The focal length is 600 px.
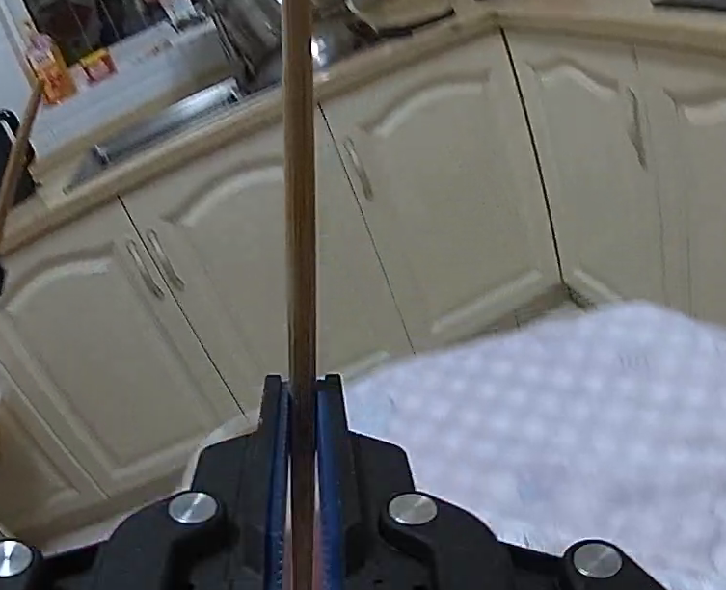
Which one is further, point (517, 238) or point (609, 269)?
point (517, 238)

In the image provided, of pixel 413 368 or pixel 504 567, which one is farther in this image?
pixel 413 368

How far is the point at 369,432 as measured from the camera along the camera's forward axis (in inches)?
16.46

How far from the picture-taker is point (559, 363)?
0.41m

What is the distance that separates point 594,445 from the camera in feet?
1.11

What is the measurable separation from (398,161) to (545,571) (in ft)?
3.89

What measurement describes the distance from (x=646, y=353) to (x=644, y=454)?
0.09 meters

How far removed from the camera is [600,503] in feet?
0.99

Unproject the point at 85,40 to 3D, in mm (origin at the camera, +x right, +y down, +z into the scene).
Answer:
(-798, -732, 1479)

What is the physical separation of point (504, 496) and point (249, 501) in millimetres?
278

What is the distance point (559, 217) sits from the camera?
136.5cm

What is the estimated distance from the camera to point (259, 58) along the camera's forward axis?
128.9cm

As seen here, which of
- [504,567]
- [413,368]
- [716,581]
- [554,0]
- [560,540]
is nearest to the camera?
[504,567]

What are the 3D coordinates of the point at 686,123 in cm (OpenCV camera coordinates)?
(50.6, -24.9, 79.4)

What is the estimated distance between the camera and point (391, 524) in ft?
0.27

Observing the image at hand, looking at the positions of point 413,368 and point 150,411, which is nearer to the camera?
point 413,368

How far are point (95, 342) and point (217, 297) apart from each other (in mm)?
284

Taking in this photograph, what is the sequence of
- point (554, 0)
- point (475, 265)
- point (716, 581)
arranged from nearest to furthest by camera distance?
point (716, 581) → point (554, 0) → point (475, 265)

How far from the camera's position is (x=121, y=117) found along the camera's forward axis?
60.37 inches

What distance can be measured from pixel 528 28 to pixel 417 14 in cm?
39.5

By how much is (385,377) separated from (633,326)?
19.4 centimetres

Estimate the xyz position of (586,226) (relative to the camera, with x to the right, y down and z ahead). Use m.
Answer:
(0.505, -0.146, 1.268)

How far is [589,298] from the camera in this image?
1.43m
